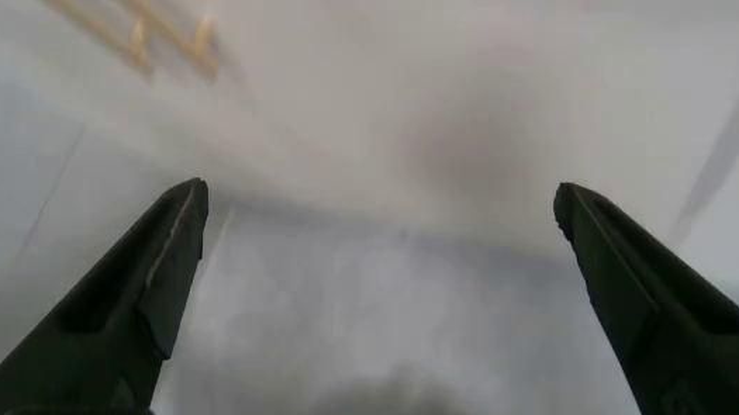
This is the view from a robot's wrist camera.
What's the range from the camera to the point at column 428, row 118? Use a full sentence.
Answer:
In this image, the depth of the point at column 428, row 118 is roughly 39.6 cm.
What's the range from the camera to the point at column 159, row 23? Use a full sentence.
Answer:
In this image, the depth of the point at column 159, row 23 is roughly 36.1 cm.
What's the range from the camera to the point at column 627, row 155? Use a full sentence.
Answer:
In this image, the depth of the point at column 627, row 155 is roughly 36.3 cm.
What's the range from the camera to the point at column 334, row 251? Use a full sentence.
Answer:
In this image, the depth of the point at column 334, row 251 is roughly 91.6 cm.
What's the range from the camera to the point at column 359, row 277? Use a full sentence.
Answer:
In this image, the depth of the point at column 359, row 277 is roughly 87.3 cm.
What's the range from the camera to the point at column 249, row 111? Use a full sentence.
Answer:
In this image, the depth of the point at column 249, row 111 is roughly 48.3 cm.
